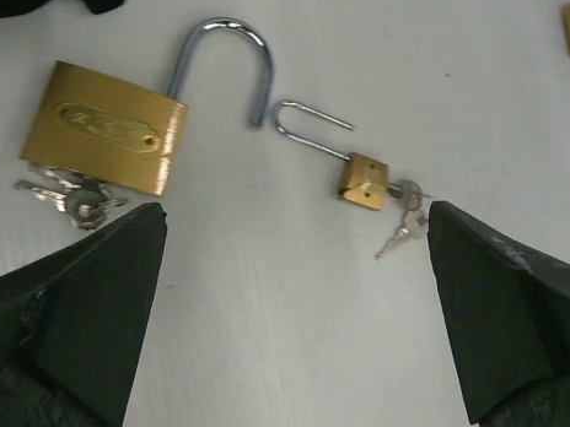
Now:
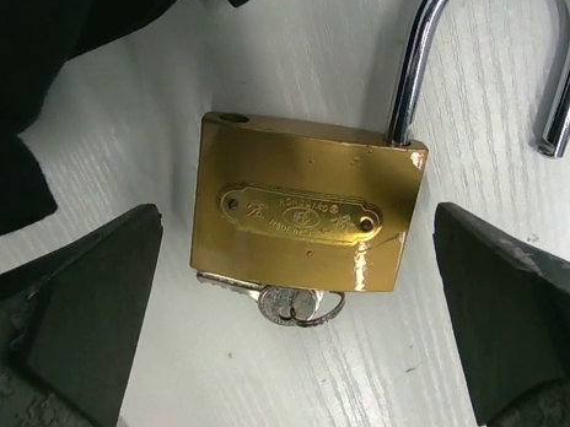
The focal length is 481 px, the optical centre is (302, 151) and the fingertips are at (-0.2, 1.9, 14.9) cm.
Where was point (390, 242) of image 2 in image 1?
[163, 158]
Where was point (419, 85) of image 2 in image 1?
[185, 72]
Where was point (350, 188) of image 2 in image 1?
[141, 115]
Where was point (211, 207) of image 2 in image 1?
[49, 114]
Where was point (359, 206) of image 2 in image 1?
[146, 128]
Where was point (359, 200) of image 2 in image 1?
[146, 124]
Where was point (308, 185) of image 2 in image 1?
[116, 108]
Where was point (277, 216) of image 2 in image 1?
[92, 123]
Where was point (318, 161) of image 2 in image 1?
[125, 94]
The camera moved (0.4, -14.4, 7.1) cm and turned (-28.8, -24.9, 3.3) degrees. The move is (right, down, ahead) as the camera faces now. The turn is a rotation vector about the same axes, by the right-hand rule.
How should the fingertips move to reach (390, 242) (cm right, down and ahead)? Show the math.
In image 1: (163, 158)
Lens distortion: small
Corrected for the turn = (163, 158) rotated by (28.8, 24.9, -3.3) degrees = (370, -102)
Shift in y = -102 − 242 = -344 px
Pixels from centre = -102 − 151 = -253 px
Depth = (focal length × move down − pixels from centre × move ahead) ÷ shift = (481 × (-14.4) − (-253) × 7.1) ÷ (-344) = (-6926.4 − (-1796.3)) ÷ (-344) = -5130.1 ÷ (-344) = 14.9 cm
Right of the camera = (x − centre x) × depth ÷ focal length = (390 − 302) × 14.9 ÷ 481 = 2.7 cm
Down from the camera = (y − centre y) × depth ÷ focal length = (242 − 151) × 14.9 ÷ 481 = 2.8 cm
From the fingertips = (right, down, depth) − fingertips = (2.7, 2.8, 14.9) − (-0.2, 1.9, 14.9) = (2.9, 0.9, 0.0) cm
Between the fingers? maybe
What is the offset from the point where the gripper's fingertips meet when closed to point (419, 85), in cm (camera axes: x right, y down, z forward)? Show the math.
In image 1: (185, 72)
Lens distortion: small
Corrected for the turn = (185, 72) rotated by (28.8, 24.9, -3.3) degrees = (386, -224)
Shift in y = -224 − 85 = -309 px
Pixels from centre = -224 − 151 = -375 px
Depth = (focal length × move down − pixels from centre × move ahead) ÷ shift = (481 × (-14.4) − (-375) × 7.1) ÷ (-309) = (-6926.4 − (-2662.5)) ÷ (-309) = -4263.9 ÷ (-309) = 13.8 cm
Right of the camera = (x − centre x) × depth ÷ focal length = (419 − 302) × 13.8 ÷ 481 = 3.4 cm
Down from the camera = (y − centre y) × depth ÷ focal length = (85 − 151) × 13.8 ÷ 481 = -1.9 cm
From the fingertips = (right, down, depth) − fingertips = (3.4, -1.9, 13.8) − (-0.2, 1.9, 14.9) = (3.6, -3.8, -1.1) cm
Between the fingers? no
